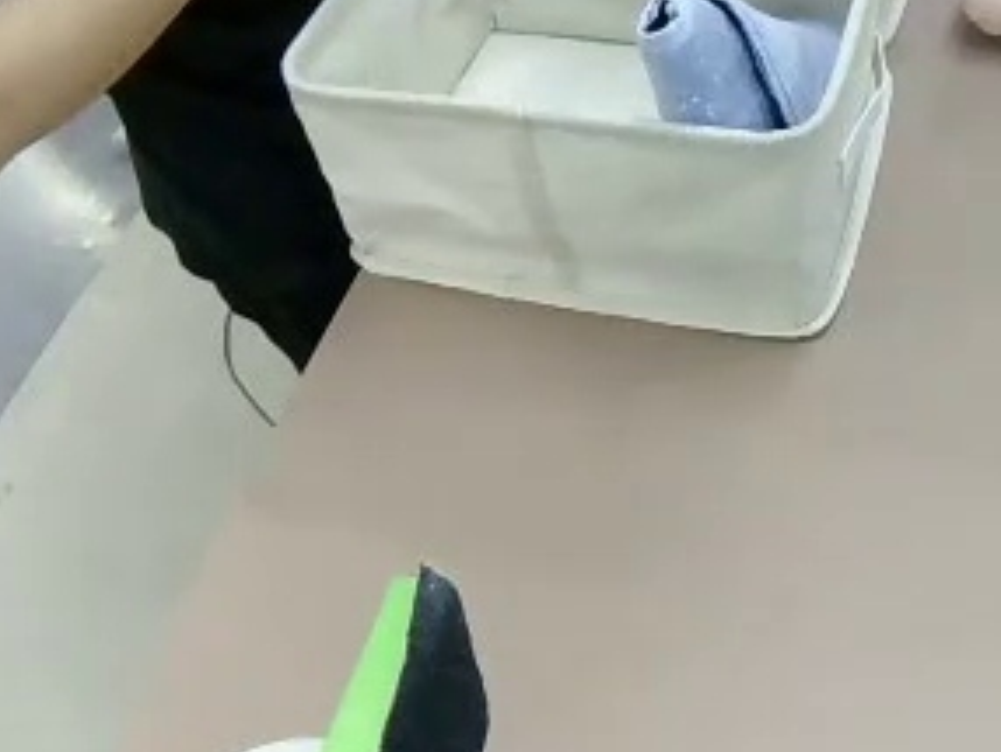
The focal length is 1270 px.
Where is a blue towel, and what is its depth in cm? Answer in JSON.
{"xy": [729, 64], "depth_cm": 56.3}
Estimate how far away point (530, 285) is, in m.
0.670
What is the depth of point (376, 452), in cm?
62.5
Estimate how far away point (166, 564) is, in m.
1.581
